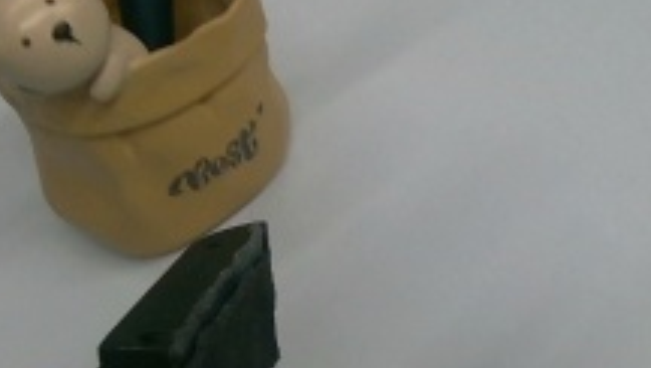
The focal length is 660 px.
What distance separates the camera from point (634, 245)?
22.1 centimetres

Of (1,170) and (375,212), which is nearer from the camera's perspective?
(375,212)

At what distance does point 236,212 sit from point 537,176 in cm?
11.3

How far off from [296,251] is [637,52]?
17.6 cm

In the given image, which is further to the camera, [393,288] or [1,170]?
[1,170]

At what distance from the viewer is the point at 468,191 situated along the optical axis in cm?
24.2

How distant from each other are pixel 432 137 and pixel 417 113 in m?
0.014

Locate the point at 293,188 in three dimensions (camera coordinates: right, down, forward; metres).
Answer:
(-0.011, 0.002, 0.250)

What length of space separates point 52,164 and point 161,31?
5.1 cm

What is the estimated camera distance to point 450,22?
0.981 ft

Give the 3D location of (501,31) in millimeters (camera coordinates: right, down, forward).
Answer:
(80, -69, 293)

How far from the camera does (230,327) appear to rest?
0.273 ft

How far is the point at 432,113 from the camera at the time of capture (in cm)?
26.7

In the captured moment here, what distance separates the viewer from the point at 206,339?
0.076 metres

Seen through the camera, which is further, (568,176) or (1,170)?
(1,170)

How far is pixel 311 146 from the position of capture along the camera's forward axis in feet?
0.858

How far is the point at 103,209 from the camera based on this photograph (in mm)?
210

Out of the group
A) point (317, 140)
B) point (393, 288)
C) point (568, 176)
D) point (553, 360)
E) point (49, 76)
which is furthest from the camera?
point (317, 140)

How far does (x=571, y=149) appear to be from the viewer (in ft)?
0.818

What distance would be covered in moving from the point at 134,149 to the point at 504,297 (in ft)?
0.409

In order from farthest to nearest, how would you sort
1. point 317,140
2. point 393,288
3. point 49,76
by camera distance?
point 317,140
point 393,288
point 49,76

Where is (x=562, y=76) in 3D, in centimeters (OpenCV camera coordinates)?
(10.2, -4.6, 27.3)
